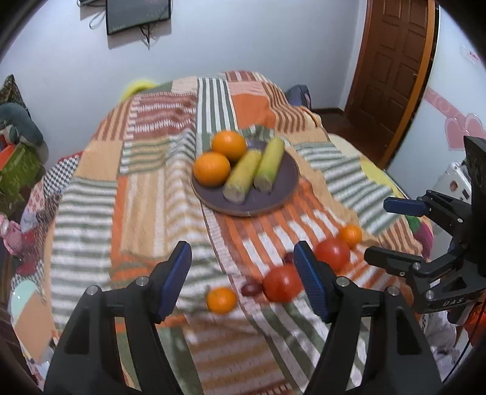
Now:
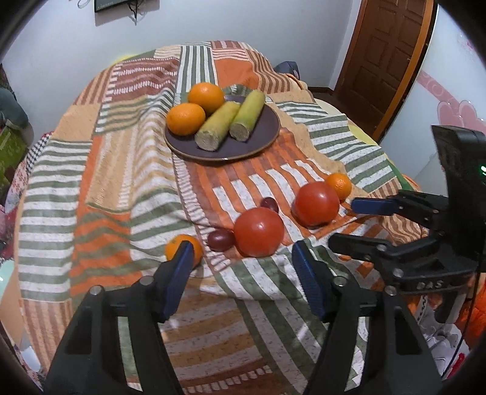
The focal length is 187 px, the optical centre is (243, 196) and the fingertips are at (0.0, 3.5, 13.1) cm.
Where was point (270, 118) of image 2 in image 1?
[290, 166]
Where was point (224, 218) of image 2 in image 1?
[254, 270]
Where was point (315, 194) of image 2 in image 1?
[331, 250]
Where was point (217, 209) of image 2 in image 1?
[248, 261]
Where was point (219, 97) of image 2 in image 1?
[242, 146]
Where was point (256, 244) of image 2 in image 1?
[281, 293]
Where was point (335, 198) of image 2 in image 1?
[347, 252]
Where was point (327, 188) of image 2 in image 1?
[340, 243]
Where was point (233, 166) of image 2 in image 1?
[258, 218]
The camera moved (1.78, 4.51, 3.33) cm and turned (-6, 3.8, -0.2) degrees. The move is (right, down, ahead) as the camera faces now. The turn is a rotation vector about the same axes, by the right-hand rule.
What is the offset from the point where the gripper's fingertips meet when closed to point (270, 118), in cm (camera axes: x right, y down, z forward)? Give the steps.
Same point in image 1: (290, 166)
Lens distortion: too large to triangulate
Depth ≈ 30.8 cm
Right of the camera ≈ 4.8 cm
Down from the camera ≈ -13.8 cm
From the fingertips = (right, down, depth) − fingertips = (4.8, -13.8, 30.8) − (0.0, 3.5, 13.1) = (4.8, -17.3, 17.7) cm
Between the fingers? no
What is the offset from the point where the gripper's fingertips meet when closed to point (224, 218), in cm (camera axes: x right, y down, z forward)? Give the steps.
Same point in image 1: (254, 270)
Lens distortion: too large to triangulate
Depth ≈ 19.2 cm
Right of the camera = (x − centre x) × depth / focal length = (224 − 243) × 19.2 / 187 = -2.0 cm
Down from the camera = (y − centre y) × depth / focal length = (218 − 196) × 19.2 / 187 = 2.3 cm
From the fingertips = (right, down, depth) − fingertips = (-2.0, 2.3, 19.2) − (0.0, 3.5, 13.1) = (-2.0, -1.2, 6.1) cm
Between the fingers? no
